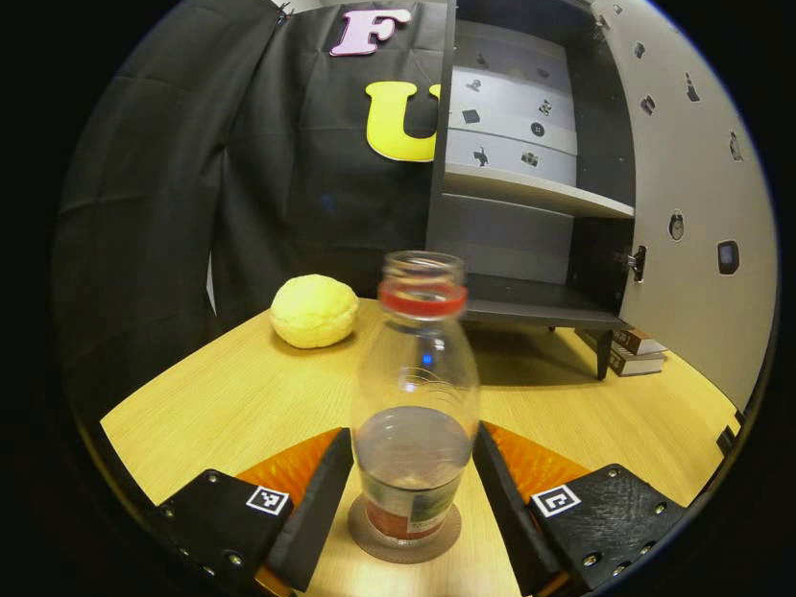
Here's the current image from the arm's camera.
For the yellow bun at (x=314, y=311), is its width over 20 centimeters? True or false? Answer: False.
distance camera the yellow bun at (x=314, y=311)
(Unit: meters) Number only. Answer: 0.472
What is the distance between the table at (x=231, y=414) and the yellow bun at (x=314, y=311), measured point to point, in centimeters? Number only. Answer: 23.0
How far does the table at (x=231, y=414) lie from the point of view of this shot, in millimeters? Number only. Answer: 291
